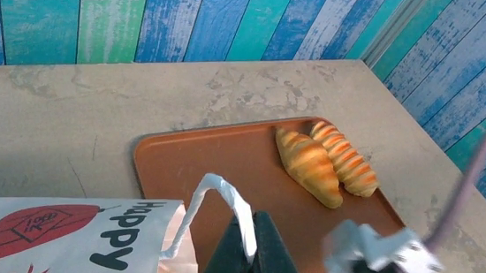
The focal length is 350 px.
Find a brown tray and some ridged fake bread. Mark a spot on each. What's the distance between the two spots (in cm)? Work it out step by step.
Brown tray: at (172, 161), depth ≈ 47.4 cm
Ridged fake bread: at (306, 163), depth ≈ 51.8 cm
Gap across the image ≈ 19.1 cm
Depth gap = 51.8 - 47.4 = 4.4 cm
Total distance = sqrt(gap across the image^2 + depth gap^2) = sqrt(19.1^2 + 4.4^2) = 19.6 cm
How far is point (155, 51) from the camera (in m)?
0.615
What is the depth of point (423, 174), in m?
0.685
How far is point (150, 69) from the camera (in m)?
0.587
